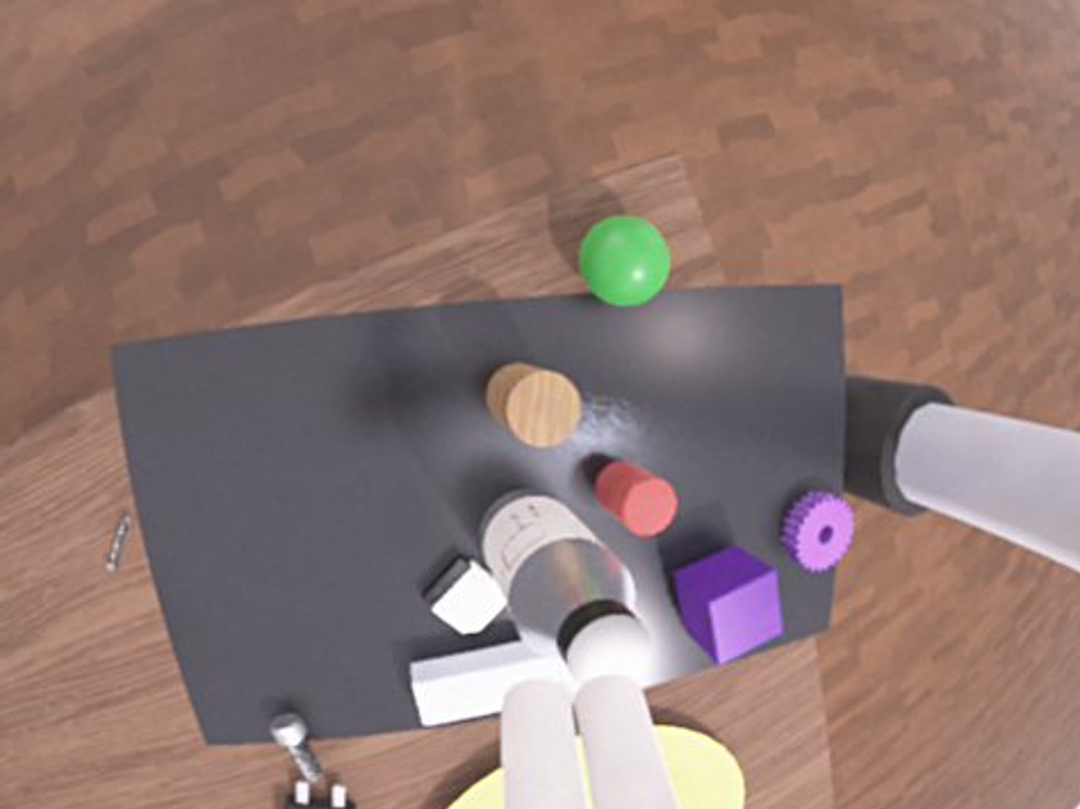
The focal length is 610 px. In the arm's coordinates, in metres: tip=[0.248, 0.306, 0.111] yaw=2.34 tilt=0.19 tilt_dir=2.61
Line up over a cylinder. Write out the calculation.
Cylinder: at (534, 404)
Going straight down, the gripper lands at: (451, 459)
Gap right in the picture ≈ 0.031 m
Gap up in the picture ≈ 0.032 m
Picture right, in the arm's axes = (cos(yaw), sin(yaw)) = (cos(2.34), sin(2.34)) = (-0.696, 0.718)
Picture up, in the arm's axes = (-sin(yaw), cos(yaw)) = (-0.718, -0.696)
Move = gap right × picture right + gap up × picture up = 0.031 × (-0.696, 0.718) + 0.032 × (-0.718, -0.696) = (-0.045, 0.000) m
New position = tip + move = (0.248, 0.306) + (-0.045, 0.000) = (0.203, 0.306) m
Distance to move = √((-0.045)² + 0.000²) = 0.045 m
Already lined up (within 0.02 m)? 0.045 ≥ 0.02, so no
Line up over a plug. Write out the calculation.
Plug: at (463, 595)
Going straight down, the gripper lands at: (451, 459)
Gap right in the picture ≈ 0.001 m
Gap up in the picture ≈ -0.069 m
Picture right, in the arm's axes = (cos(yaw), sin(yaw)) = (cos(2.34), sin(2.34)) = (-0.696, 0.718)
Picture up, in the arm's axes = (-sin(yaw), cos(yaw)) = (-0.718, -0.696)
Move = gap right × picture right + gap up × picture up = 0.001 × (-0.696, 0.718) + (-0.069) × (-0.718, -0.696) = (0.049, 0.049) m
New position = tip + move = (0.248, 0.306) + (0.049, 0.049) = (0.297, 0.355) m
Distance to move = √(0.049² + 0.049²) = 0.069 m
Already lined up (within 0.02 m)? 0.069 ≥ 0.02, so no
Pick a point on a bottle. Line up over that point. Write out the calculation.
Bottle: at (563, 586)
Going straight down, the gripper lands at: (451, 459)
Gap right in the picture ≈ 0.028 m
Gap up in the picture ≈ -0.027 m
Picture right, in the arm's axes = (cos(yaw), sin(yaw)) = (cos(2.34), sin(2.34)) = (-0.696, 0.718)
Picture up, in the arm's axes = (-sin(yaw), cos(yaw)) = (-0.718, -0.696)
Move = gap right × picture right + gap up × picture up = 0.028 × (-0.696, 0.718) + (-0.027) × (-0.718, -0.696) = (0.000, 0.039) m
New position = tip + move = (0.248, 0.306) + (0.000, 0.039) = (0.248, 0.345) m
Distance to move = √(0.000² + 0.039²) = 0.039 m
Already lined up (within 0.02 m)? 0.039 ≥ 0.02, so no
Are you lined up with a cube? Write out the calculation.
Cube: at (730, 602)
Going straight down, the gripper lands at: (451, 459)
Gap right in the picture ≈ 0.136 m
Gap up in the picture ≈ -0.080 m
Picture right, in the arm's axes = (cos(yaw), sin(yaw)) = (cos(2.34), sin(2.34)) = (-0.696, 0.718)
Picture up, in the arm's axes = (-sin(yaw), cos(yaw)) = (-0.718, -0.696)
Move = gap right × picture right + gap up × picture up = 0.136 × (-0.696, 0.718) + (-0.080) × (-0.718, -0.696) = (-0.037, 0.153) m
New position = tip + move = (0.248, 0.306) + (-0.037, 0.153) = (0.211, 0.459) m
Distance to move = √((-0.037)² + 0.153²) = 0.157 m
Lined up (within 0.02 m)? 0.157 ≥ 0.02, so no
